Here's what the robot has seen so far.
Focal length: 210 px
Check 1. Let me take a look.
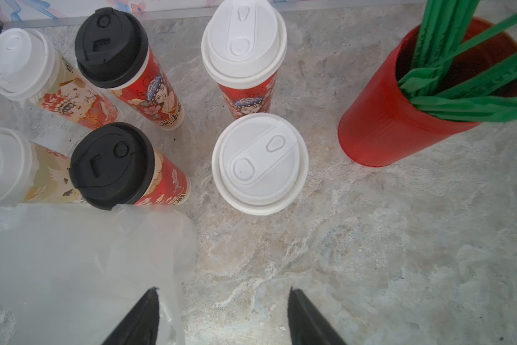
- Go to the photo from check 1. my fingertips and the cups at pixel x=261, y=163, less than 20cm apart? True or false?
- true
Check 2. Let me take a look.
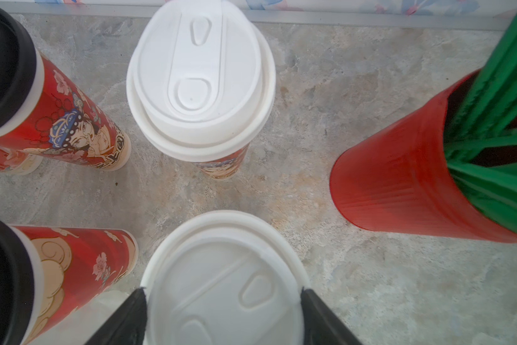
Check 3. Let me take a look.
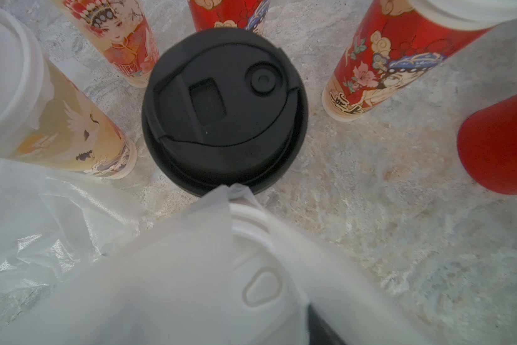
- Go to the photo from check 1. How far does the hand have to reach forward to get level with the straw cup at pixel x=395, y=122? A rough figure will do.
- Around 16cm to go.
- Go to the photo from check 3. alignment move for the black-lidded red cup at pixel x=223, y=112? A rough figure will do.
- About 0cm to the left and 7cm up.
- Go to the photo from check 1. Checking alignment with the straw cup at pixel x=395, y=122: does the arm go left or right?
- right
